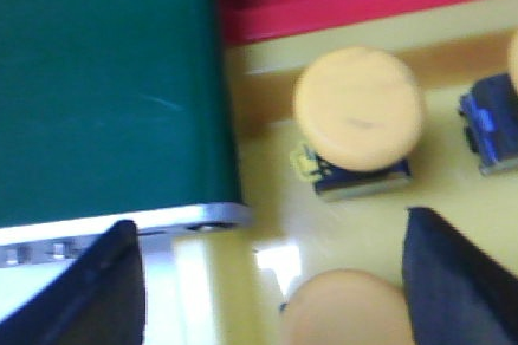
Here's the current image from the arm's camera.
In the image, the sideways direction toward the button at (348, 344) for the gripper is right.
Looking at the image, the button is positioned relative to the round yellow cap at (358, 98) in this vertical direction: down.
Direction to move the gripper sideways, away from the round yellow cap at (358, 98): left.
